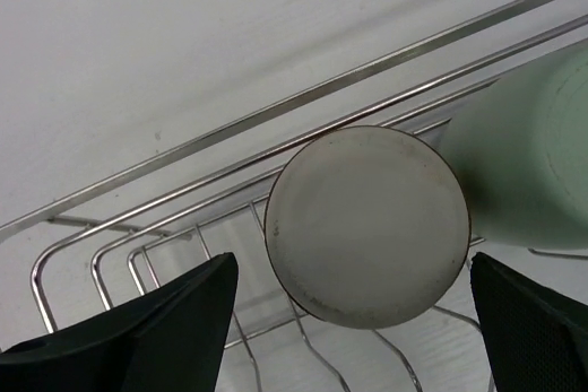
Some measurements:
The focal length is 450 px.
Question: Which answer, right or left, is the mistaken side of the gripper where the pale green cup sits in the camera view?
Answer: left

Question: If I tell the robot to shift its gripper leftward in the camera frame, will that help it reach the pale green cup?
Answer: no

Question: A card covers exactly one half of the image, right or left. Which half must it be if the part of the rack @ <186, 225> is showing?
Answer: right

